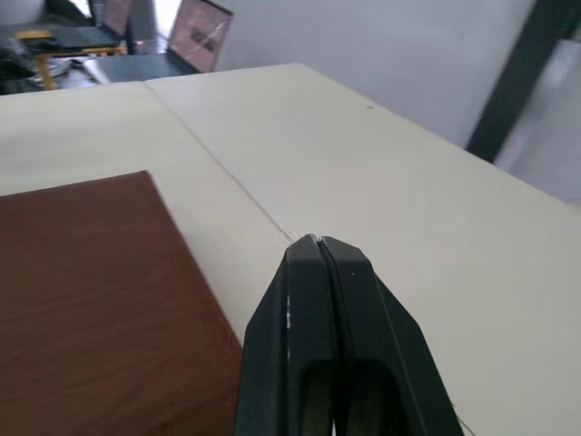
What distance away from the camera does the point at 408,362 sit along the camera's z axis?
0.199ft

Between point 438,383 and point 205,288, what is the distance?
0.625ft

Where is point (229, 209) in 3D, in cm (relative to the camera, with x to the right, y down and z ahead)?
(-6.8, -0.9, 40.4)

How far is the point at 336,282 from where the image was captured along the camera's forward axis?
0.231ft

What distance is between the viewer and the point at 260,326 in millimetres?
68

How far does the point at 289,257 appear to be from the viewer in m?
0.08

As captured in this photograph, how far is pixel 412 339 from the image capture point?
6.5cm

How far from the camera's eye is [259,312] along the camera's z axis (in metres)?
0.07

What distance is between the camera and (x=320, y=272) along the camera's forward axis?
0.07 meters

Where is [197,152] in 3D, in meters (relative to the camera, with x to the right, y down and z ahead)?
(-0.134, -0.094, 0.517)

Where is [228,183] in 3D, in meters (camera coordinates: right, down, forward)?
(-0.079, -0.044, 0.460)

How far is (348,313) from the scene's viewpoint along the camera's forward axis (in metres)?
0.06

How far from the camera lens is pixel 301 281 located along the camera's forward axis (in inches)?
2.76
